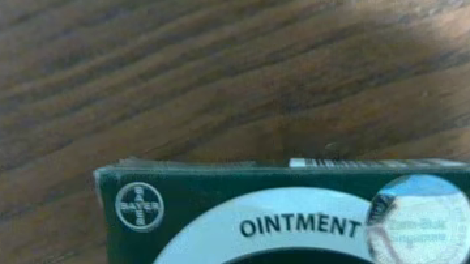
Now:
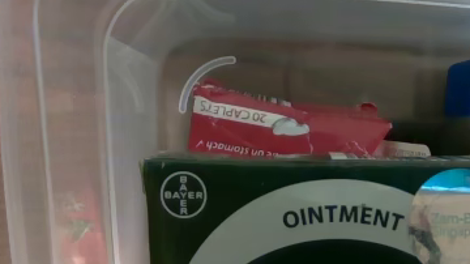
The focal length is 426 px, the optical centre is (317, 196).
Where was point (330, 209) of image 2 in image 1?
moved
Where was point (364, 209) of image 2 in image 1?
moved
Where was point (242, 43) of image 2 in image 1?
out of view
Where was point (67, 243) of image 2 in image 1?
out of view
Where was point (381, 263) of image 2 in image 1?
moved
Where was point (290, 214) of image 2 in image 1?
moved
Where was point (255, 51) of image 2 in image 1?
out of view
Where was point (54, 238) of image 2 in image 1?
out of view
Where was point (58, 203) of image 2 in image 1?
out of view
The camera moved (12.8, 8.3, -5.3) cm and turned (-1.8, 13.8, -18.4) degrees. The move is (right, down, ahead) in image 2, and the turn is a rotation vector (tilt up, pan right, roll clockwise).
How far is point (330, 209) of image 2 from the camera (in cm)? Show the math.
Same point in image 1: it moved, so can't triangulate
Estimated depth ~ 6.7 cm
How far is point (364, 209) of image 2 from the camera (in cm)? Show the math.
Same point in image 1: it moved, so can't triangulate
Estimated depth ~ 6.7 cm
